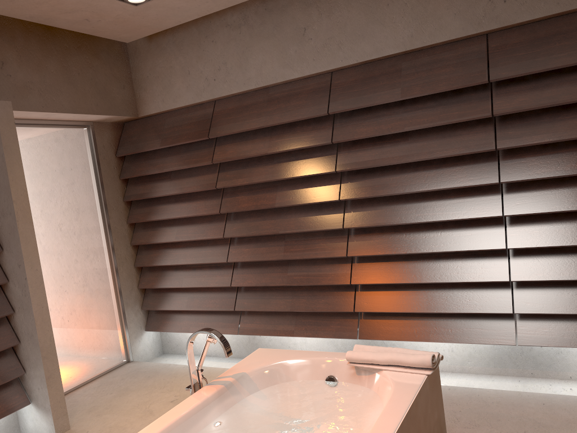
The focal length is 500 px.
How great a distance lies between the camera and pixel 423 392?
1884 millimetres

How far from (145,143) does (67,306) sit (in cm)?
139

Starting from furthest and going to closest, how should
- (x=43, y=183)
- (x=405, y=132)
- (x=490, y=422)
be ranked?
1. (x=43, y=183)
2. (x=405, y=132)
3. (x=490, y=422)

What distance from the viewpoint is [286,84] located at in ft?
11.6

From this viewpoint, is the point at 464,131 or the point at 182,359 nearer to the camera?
the point at 464,131

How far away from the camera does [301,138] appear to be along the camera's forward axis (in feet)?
11.2

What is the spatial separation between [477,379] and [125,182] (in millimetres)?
3111

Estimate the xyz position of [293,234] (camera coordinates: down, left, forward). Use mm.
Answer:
(132, -34, 3595)

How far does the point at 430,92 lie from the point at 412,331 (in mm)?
1494

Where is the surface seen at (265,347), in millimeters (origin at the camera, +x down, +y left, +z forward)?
(1038, 185, 3960)

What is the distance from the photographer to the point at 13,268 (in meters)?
2.95

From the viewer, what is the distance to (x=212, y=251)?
3.91 metres

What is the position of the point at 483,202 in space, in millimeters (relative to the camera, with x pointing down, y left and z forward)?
(-84, -1138, 2913)

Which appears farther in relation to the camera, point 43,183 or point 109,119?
point 109,119

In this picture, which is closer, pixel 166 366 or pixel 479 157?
pixel 479 157

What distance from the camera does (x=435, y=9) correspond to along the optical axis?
293cm

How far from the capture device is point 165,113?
4.09 metres

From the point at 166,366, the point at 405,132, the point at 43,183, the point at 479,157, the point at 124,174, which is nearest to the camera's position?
the point at 479,157

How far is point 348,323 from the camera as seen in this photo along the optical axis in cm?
344

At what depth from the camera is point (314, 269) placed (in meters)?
3.51

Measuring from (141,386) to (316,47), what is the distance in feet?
8.76

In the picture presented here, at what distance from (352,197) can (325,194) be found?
20 cm

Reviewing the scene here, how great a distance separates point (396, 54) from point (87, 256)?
8.94 ft
